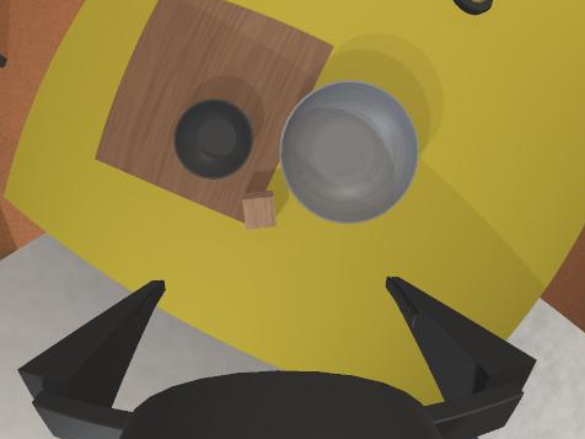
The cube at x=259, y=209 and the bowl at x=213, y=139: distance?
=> roughly 12.4 cm
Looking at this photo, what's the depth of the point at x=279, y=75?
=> 41.8 cm, roughly.
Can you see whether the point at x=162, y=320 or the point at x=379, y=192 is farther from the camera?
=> The point at x=162, y=320 is further away.
